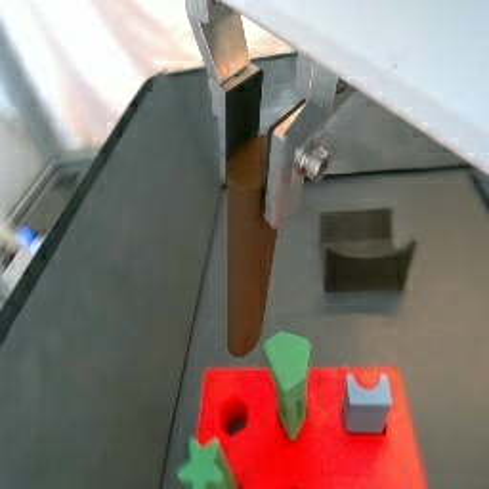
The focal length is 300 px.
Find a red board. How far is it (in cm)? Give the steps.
Location: (260, 453)
Edge pixels: (199, 427), (411, 427)
Span in pixels = 411 - 199 = 212 px
Real span ≈ 22.8 cm
Distance from the camera = focal length * real span / span in pixels = 300 * 22.8 / 212 = 32.3 cm
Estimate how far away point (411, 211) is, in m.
0.54
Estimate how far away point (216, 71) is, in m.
0.12
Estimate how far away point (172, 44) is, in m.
0.74
